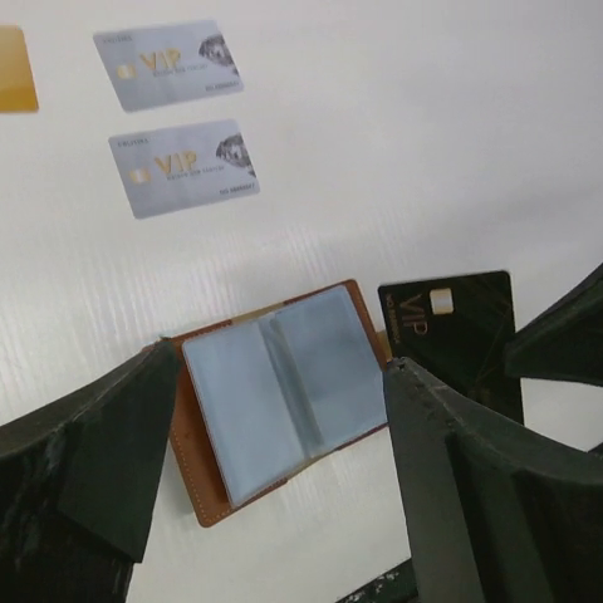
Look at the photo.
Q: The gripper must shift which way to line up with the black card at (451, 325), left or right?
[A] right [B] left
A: [A]
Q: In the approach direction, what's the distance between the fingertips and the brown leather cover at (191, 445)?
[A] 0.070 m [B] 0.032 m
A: [B]
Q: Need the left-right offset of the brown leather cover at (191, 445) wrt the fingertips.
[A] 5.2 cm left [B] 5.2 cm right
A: [A]
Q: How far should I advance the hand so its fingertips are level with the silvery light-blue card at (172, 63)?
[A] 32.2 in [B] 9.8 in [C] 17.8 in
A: [B]
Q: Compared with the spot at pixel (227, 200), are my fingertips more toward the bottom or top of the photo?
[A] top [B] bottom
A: [B]
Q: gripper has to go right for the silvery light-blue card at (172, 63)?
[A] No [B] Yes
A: [A]
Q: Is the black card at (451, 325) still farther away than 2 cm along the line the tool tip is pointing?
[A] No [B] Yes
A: [B]
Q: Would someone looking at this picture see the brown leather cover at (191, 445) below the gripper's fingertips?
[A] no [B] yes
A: [B]
